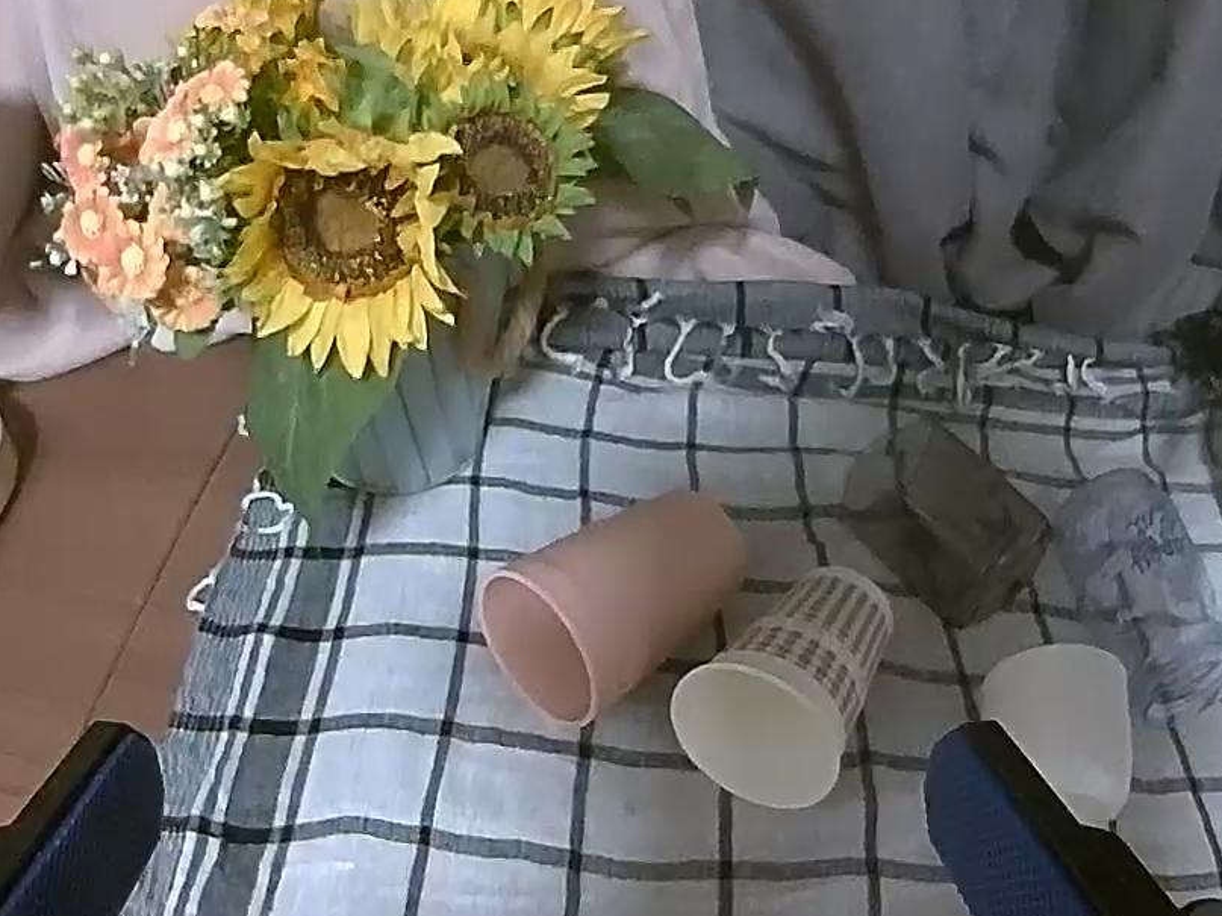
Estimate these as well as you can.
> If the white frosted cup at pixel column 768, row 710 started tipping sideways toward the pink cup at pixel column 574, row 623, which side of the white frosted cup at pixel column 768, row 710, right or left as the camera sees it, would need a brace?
left
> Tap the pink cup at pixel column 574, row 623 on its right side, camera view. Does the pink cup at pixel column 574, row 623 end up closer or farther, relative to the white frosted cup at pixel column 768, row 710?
farther
